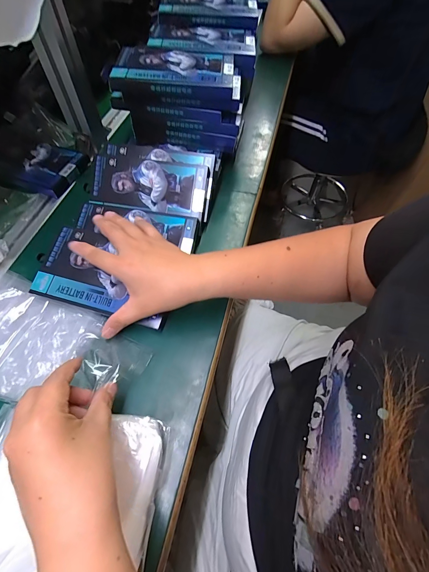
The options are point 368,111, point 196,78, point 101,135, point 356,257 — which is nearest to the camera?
point 356,257

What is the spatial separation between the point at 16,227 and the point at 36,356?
216 mm

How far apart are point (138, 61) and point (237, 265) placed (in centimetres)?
33.5

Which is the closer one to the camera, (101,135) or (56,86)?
(56,86)

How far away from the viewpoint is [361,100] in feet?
2.70

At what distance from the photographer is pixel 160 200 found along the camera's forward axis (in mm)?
401

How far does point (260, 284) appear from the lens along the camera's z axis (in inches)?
12.16

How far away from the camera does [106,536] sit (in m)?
0.18

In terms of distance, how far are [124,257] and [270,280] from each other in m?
0.16

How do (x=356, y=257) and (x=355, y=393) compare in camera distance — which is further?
(x=356, y=257)

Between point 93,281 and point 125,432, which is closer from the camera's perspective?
point 125,432

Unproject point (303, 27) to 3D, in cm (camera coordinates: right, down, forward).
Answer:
(20.5, -59.6, 66.0)

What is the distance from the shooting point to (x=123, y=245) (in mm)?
313

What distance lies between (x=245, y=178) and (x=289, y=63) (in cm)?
50.5

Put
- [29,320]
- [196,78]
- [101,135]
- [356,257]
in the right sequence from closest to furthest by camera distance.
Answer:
[356,257] < [29,320] < [196,78] < [101,135]

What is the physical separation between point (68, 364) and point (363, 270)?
0.945 feet

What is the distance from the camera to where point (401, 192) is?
3.544ft

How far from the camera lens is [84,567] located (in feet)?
0.54

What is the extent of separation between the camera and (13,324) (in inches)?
13.13

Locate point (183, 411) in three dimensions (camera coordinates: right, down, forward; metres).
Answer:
(-0.032, 0.129, 0.296)

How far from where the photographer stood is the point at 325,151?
3.202 feet

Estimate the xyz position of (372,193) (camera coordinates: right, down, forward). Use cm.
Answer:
(61.0, -35.6, 110.6)

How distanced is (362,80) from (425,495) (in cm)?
99.2
